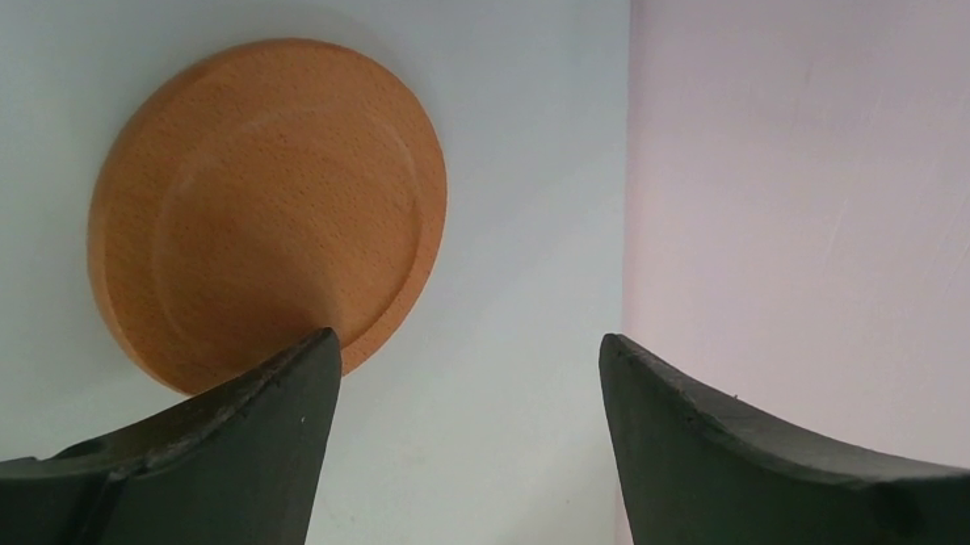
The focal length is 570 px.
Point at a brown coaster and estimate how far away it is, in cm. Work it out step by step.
Position in the image: (269, 208)
Edges: (90, 237), (445, 185)
Span in pixels = √((445 − 90)² + (237 − 185)²) = 359 px
Real span ≈ 8.8 cm
Depth = focal length × real span ÷ span in pixels = 570 × 8.8 ÷ 359 = 14.0 cm
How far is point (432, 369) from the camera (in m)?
0.202
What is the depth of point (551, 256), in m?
0.231
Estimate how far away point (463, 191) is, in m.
0.177
